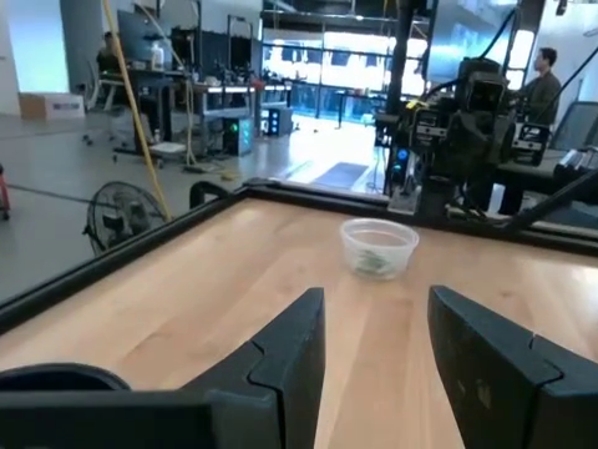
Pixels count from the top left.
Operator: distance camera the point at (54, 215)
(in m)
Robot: 2.989 meters
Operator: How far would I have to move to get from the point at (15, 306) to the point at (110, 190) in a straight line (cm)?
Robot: 155.5 centimeters
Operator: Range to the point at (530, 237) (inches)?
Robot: 26.9 inches
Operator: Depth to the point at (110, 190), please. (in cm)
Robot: 182.1 centimeters
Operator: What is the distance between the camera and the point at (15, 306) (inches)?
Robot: 15.2 inches
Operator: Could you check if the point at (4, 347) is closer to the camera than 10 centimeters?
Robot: no
